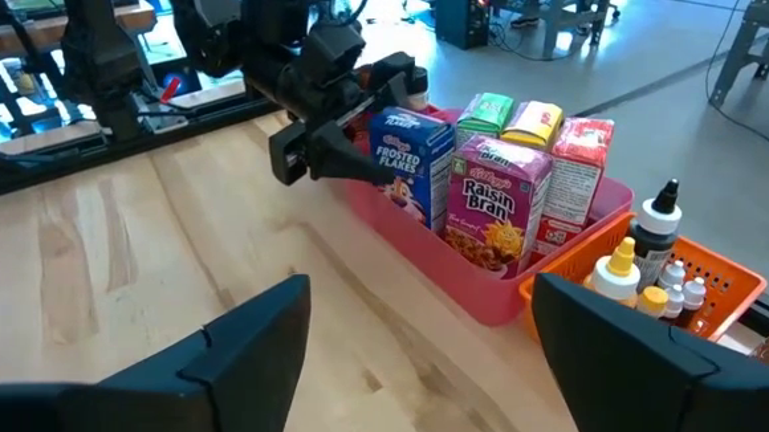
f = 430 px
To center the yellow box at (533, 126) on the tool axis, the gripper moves 0.113 m right and 0.002 m up.
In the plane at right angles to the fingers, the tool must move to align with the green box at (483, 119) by 0.072 m right and 0.005 m up.
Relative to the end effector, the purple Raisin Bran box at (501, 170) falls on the right.
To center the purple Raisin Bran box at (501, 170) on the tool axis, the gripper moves 0.074 m right and 0.024 m down.
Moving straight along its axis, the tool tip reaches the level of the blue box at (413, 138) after 0.283 m.
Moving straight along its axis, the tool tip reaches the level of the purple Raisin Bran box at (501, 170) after 0.230 m.
